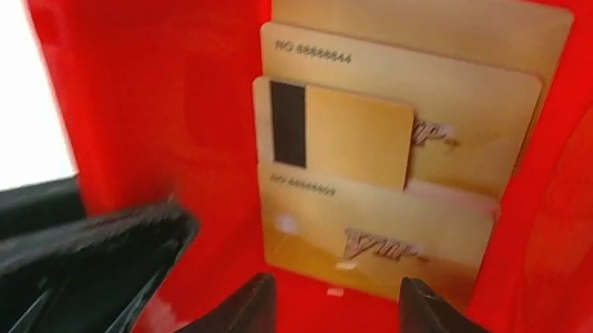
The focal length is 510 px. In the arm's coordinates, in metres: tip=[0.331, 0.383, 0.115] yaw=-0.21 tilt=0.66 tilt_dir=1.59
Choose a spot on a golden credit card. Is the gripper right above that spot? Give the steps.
Golden credit card: at (338, 232)
Where the gripper would land: (358, 247)
Gap right in the picture ≈ -0.007 m
Gap up in the picture ≈ 0.006 m
Picture right, in the arm's axes = (cos(yaw), sin(yaw)) = (cos(-0.21), sin(-0.21)) = (0.978, -0.208)
Picture up, in the arm's axes = (-sin(yaw), cos(yaw)) = (0.208, 0.978)
Move = gap right × picture right + gap up × picture up = -0.007 × (0.978, -0.208) + 0.006 × (0.208, 0.978) = (-0.006, 0.007) m
New position = tip + move = (0.331, 0.383) + (-0.006, 0.007) = (0.325, 0.390) m
Distance to move = √((-0.006)² + 0.007²) = 0.009 m
Lined up (within 0.02 m)? 0.009 < 0.02, so yes
